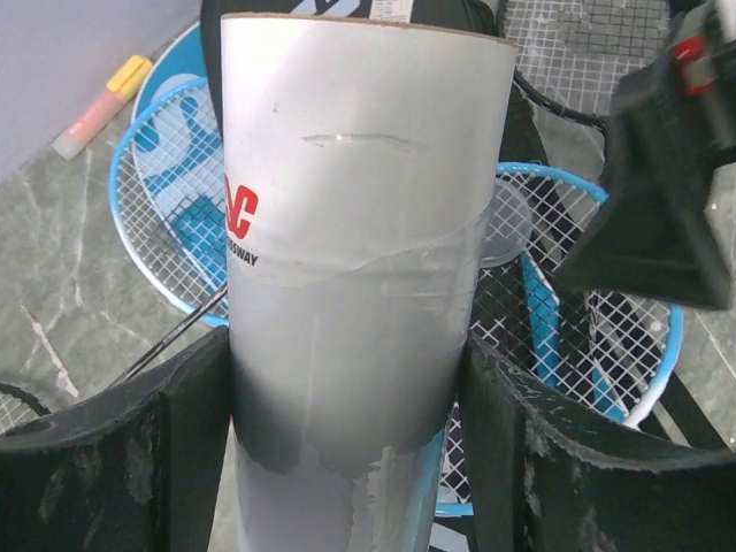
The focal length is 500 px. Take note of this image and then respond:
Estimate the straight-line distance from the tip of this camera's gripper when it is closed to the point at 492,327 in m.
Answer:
0.18

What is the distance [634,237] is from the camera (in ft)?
0.67

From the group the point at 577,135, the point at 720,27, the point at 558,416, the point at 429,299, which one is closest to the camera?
the point at 558,416

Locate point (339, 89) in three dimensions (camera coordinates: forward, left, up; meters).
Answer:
(0.087, 0.005, 0.033)

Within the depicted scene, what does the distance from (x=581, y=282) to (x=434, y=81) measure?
180 mm

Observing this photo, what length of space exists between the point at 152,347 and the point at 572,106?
0.38 meters

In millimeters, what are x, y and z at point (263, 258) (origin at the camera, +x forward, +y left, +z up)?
(103, 22, 4)

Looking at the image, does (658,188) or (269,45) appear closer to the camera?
(269,45)

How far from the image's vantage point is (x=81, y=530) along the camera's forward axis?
0.212ft

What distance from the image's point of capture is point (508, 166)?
0.35 metres

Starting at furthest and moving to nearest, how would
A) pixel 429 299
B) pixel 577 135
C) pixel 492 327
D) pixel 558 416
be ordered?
pixel 577 135 → pixel 492 327 → pixel 429 299 → pixel 558 416

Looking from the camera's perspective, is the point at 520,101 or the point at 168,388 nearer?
the point at 168,388

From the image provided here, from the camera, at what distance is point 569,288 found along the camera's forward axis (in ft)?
0.82

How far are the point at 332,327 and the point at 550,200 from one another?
0.30 meters

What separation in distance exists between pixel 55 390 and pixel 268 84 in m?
0.40

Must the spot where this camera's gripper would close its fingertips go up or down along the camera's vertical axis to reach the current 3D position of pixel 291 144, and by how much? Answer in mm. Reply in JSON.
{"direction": "up", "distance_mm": 43}

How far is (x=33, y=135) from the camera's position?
1.486ft

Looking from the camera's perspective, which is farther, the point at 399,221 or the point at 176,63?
the point at 176,63

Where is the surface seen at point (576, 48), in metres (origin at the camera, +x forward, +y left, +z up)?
(0.396, -0.168, 0.182)

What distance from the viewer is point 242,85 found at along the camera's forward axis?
0.312ft

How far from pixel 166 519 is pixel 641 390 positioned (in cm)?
31.1

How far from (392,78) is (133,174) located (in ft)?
1.27

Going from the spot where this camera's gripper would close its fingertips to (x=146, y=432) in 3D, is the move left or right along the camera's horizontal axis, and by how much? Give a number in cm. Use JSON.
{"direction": "left", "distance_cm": 3.2}

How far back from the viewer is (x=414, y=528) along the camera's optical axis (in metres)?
0.13

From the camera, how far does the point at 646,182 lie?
0.18m

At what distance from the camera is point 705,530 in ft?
0.14

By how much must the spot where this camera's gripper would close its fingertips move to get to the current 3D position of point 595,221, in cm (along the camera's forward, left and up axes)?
(6.4, -10.3, 4.2)
